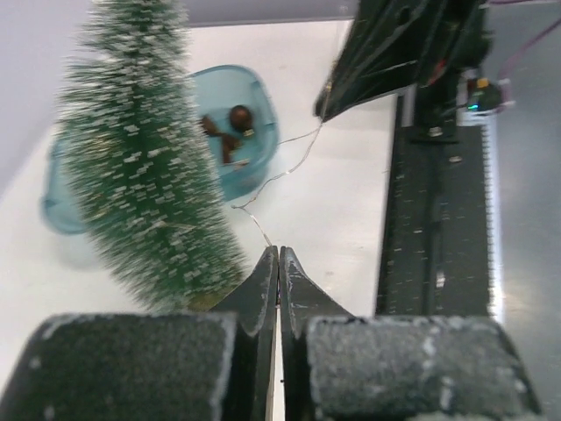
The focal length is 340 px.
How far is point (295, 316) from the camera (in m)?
0.08
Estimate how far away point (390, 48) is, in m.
0.22
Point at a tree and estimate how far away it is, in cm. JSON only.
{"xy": [138, 164], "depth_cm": 20.4}
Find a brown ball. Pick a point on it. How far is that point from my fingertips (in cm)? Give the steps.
Where the fingertips would meet: pixel (279, 254), depth ≈ 14.9 cm
Brown ball: pixel (240, 114), depth ≈ 57.6 cm
Forward = object depth - fingertip depth = 57.6 - 14.9 = 42.7 cm
Right of the fingertips ≈ -7.1 cm
Down from the fingertips ≈ -18.4 cm
Total distance = sqrt(forward^2 + right^2 + down^2) = sqrt(42.7^2 + (-7.1)^2 + (-18.4)^2) = 47.0 cm
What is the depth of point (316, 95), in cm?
62.4
